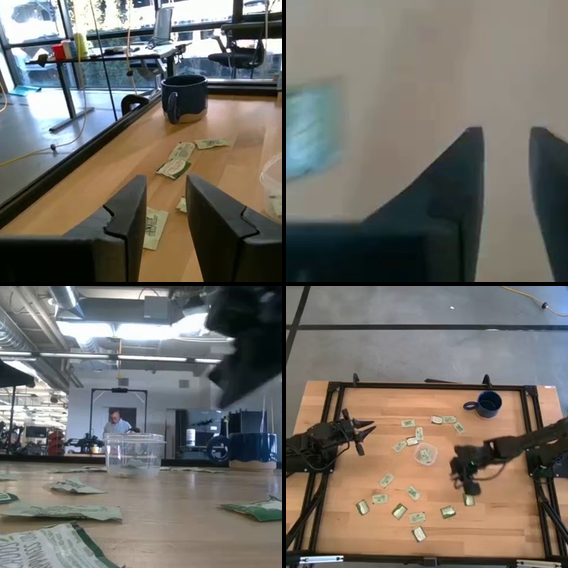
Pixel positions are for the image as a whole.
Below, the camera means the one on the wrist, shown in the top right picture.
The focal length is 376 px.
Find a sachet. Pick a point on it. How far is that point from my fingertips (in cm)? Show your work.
Where the fingertips would meet: pixel (508, 150), depth ≈ 10.9 cm
Sachet: pixel (305, 129), depth ≈ 21.3 cm
Ahead = object depth - fingertip depth = 21.3 - 10.9 = 10.4 cm
Right of the fingertips ≈ -10.6 cm
Down from the fingertips ≈ 0.6 cm
Distance = sqrt(ahead^2 + right^2 + down^2) = sqrt(10.4^2 + (-10.6)^2 + 0.6^2) = 14.9 cm
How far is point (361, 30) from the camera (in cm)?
22.7
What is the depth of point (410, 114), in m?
0.207
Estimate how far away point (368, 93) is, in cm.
21.4
